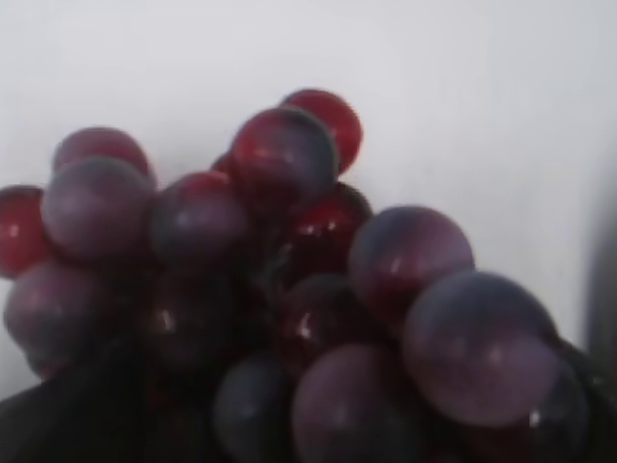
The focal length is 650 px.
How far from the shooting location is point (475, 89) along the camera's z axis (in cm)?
17.0

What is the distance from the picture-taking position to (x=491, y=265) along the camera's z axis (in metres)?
0.171

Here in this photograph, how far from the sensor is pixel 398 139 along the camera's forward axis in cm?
16.5

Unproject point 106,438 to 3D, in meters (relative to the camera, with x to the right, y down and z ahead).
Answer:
(-0.030, 0.031, 0.101)

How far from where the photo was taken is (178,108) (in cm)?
15.1

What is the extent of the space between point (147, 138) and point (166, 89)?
0.040 feet

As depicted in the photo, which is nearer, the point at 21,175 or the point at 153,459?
the point at 153,459

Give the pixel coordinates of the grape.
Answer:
(292, 281)

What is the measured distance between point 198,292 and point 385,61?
9.0 centimetres

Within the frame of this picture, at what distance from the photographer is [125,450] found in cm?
10.5

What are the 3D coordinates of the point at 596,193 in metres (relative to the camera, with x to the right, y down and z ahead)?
(0.080, -0.011, 0.179)

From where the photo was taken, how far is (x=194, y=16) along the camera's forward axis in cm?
15.2

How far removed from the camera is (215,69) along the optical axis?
0.153m

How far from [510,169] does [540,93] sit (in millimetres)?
23

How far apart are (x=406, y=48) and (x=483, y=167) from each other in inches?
1.46

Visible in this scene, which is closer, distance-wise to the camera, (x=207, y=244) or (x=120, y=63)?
(x=207, y=244)

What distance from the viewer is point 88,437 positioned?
97mm
